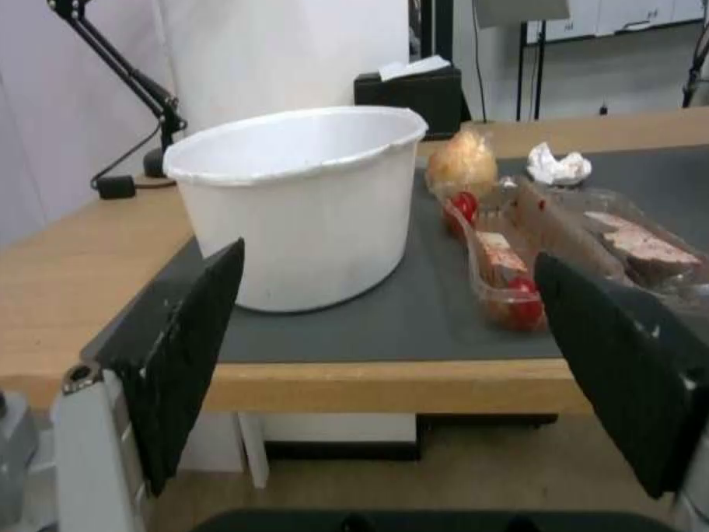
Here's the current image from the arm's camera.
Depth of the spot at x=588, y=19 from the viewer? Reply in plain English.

Looks like 247.5 cm.

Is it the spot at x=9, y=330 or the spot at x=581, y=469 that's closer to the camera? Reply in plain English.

The spot at x=9, y=330 sits closer.

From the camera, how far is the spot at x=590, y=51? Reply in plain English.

The spot at x=590, y=51 sits about 265.9 cm away.

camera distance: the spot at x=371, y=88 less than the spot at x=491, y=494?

yes

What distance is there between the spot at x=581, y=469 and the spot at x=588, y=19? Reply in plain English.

Straight line: 235.0 cm.

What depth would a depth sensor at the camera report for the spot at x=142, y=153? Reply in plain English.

It's 90.3 cm away.

